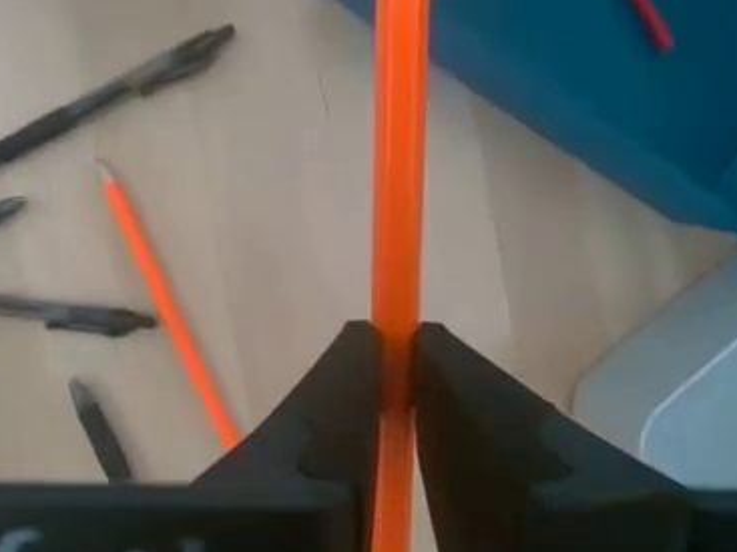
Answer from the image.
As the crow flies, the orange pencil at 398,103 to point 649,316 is 30.0 cm.
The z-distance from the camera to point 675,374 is 27.8 cm.
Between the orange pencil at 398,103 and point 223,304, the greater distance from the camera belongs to point 223,304.
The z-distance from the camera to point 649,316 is 35.4 cm.
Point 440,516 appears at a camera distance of 8.9 cm.
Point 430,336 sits 10.1 cm from the camera.
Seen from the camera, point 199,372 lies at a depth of 31.8 cm.
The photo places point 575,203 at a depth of 34.6 cm.
